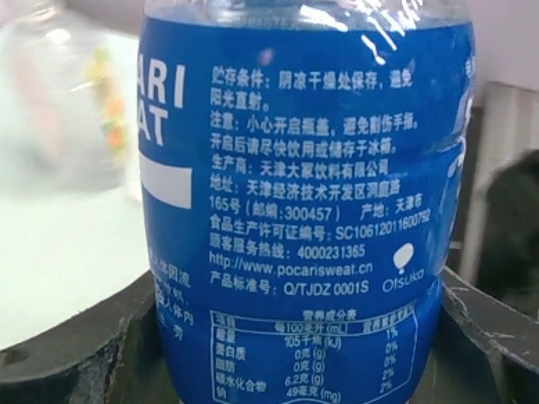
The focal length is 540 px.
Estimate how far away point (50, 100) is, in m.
0.52
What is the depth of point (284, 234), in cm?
8.1
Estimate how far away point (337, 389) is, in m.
0.09
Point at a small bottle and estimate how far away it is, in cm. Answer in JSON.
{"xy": [308, 64], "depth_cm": 7.5}
